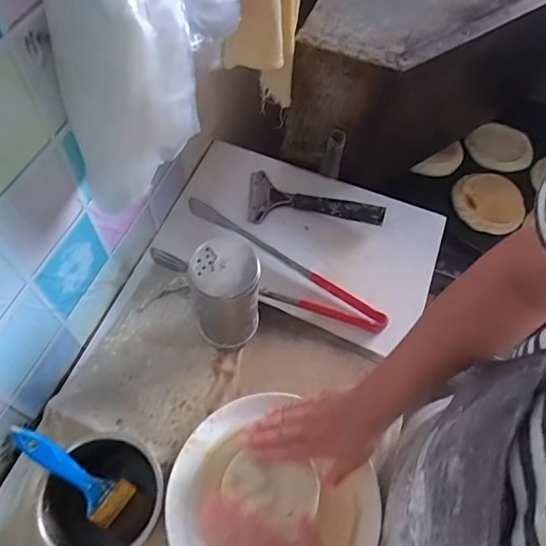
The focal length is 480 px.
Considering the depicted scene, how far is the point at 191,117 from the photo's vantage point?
41.0 cm

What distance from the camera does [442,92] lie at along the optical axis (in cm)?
87.0

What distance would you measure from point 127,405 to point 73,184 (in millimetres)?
276

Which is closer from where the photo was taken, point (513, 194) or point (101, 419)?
point (101, 419)

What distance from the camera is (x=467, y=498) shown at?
250 millimetres

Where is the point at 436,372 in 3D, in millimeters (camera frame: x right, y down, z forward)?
(156, 95, 456)

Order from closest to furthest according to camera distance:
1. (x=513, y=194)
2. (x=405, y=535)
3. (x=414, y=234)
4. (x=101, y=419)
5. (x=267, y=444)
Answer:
(x=405, y=535)
(x=267, y=444)
(x=101, y=419)
(x=414, y=234)
(x=513, y=194)

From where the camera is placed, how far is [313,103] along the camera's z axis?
700 mm

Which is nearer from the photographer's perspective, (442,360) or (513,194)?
(442,360)

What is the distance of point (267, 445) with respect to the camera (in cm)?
51.5

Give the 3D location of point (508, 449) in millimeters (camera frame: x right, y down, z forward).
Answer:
(115, 87, 233)

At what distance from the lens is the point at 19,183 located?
0.408 meters

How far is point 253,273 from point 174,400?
21.0cm

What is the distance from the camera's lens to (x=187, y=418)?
58.2 cm

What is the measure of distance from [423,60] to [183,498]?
1.961 ft

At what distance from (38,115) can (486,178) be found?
2.658 ft

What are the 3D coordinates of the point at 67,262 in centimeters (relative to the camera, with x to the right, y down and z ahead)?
(-22.4, -1.1, 52.0)

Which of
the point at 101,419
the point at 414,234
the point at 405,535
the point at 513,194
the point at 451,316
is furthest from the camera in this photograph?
the point at 513,194

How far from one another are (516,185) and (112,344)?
2.510 feet

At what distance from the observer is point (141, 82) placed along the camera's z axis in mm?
360

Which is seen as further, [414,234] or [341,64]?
[414,234]

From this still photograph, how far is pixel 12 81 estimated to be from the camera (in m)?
0.364

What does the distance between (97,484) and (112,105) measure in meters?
0.366
